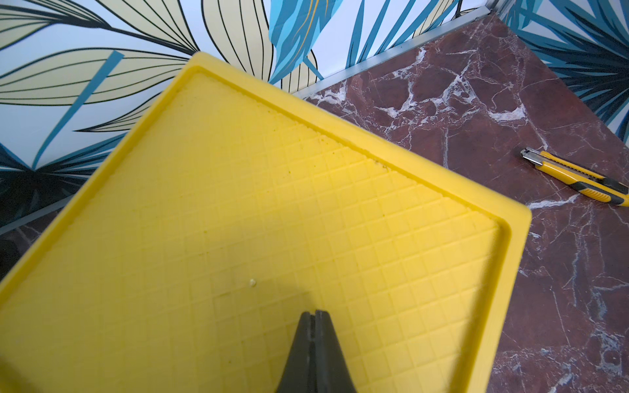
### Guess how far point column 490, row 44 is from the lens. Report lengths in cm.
Maybe 42.5 cm.

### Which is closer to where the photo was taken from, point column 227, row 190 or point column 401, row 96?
point column 227, row 190

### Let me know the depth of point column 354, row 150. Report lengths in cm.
About 11.5 cm.

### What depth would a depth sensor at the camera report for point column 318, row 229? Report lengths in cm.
Roughly 10.5 cm.

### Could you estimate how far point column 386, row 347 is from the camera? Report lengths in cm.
About 9.1 cm.

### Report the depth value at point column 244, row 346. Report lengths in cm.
9.4 cm from the camera.

